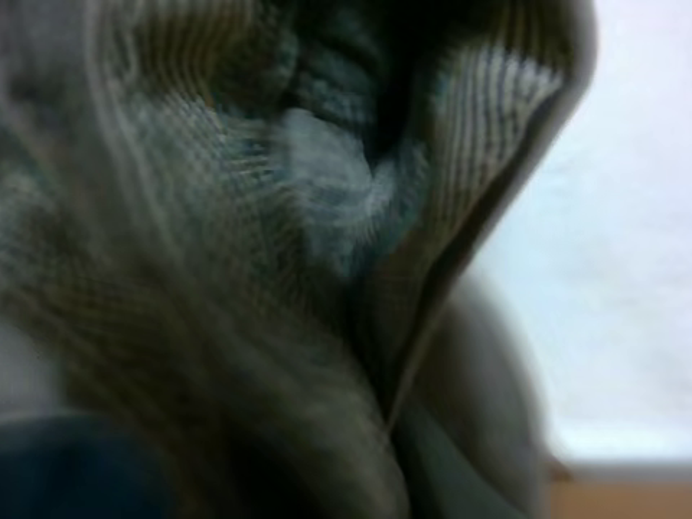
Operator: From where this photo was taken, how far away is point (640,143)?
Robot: about 23.2 cm
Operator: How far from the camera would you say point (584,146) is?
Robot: about 24.4 cm
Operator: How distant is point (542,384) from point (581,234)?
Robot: about 14.4 cm
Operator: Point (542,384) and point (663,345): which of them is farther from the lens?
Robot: point (542,384)
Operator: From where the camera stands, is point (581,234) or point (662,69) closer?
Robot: point (662,69)
